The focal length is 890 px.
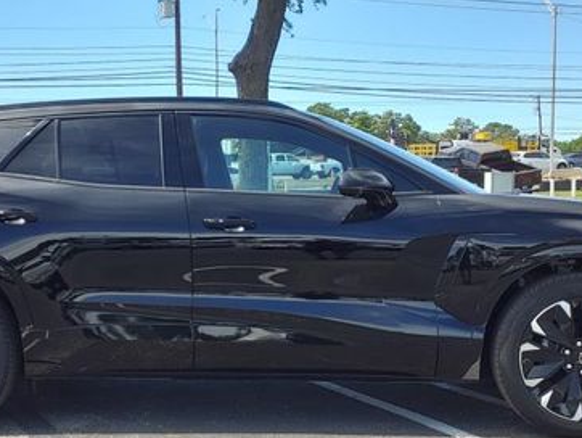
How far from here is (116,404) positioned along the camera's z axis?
17.6 ft

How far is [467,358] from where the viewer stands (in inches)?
181

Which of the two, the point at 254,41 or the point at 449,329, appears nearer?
the point at 449,329

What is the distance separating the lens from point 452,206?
466 cm

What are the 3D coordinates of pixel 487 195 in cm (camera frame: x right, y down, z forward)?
(104, -12, 473)

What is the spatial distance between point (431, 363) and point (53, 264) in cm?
203

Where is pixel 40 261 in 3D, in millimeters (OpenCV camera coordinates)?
(-1305, 222, 4610)

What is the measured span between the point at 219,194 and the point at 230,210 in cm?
12

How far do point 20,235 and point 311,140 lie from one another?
1622 millimetres

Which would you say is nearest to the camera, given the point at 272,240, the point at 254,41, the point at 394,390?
the point at 272,240

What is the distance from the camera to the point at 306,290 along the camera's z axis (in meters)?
4.58

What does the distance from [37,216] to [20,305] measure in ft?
1.56

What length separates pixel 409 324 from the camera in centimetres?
457

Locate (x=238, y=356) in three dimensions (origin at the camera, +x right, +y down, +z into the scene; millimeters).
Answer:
(-272, 715, 4604)

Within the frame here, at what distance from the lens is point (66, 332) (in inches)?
182

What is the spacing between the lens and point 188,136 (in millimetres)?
4845

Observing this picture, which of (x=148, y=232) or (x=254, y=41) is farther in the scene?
(x=254, y=41)

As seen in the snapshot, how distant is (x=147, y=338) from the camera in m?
4.61

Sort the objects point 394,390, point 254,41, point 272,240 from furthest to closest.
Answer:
point 254,41 > point 394,390 > point 272,240

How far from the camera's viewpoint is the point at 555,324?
4583 millimetres

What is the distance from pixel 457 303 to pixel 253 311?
1.05 m

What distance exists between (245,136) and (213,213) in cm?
51

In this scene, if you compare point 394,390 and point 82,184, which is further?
point 394,390
